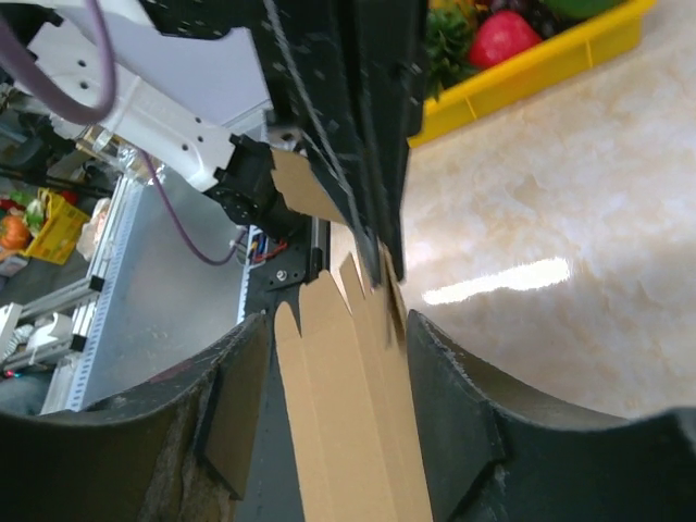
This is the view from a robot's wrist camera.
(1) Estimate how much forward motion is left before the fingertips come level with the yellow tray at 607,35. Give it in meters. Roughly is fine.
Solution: 0.35 meters
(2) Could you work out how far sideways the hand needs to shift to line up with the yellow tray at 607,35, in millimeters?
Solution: 258 millimeters right
